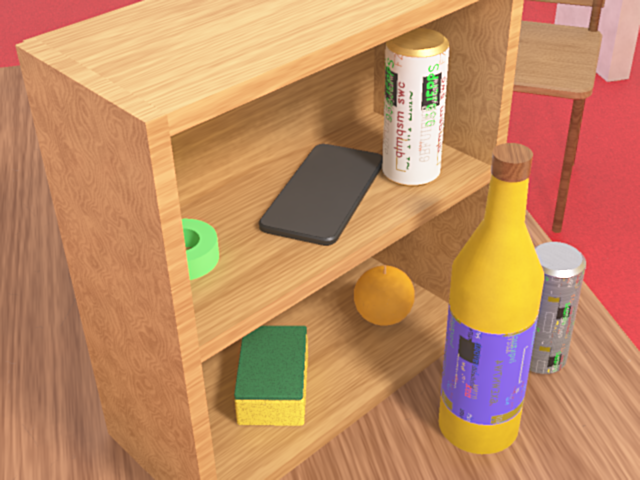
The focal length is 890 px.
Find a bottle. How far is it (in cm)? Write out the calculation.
Position in the image: (492, 315)
Opposite edges: (450, 294), (539, 302)
Span in the image = sqrt((539 - 450)**2 + (302 - 294)**2) = 89 px
Physical span ~ 7.2 cm
Distance from the camera = focal length * physical span / span in the image = 890 * 7.2 / 89 = 72.0 cm
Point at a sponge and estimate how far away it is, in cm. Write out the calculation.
Position in the image: (272, 376)
Opposite edges: (237, 375), (306, 375)
Span in the image = 306 - 237 = 69 px
Physical span ~ 6.5 cm
Distance from the camera = focal length * physical span / span in the image = 890 * 6.5 / 69 = 83.8 cm
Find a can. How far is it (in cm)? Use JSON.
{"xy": [556, 305], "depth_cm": 84.6}
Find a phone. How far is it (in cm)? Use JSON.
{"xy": [322, 195], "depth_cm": 78.9}
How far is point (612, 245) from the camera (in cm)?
253.3
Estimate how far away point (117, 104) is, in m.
0.544
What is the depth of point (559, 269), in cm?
82.8
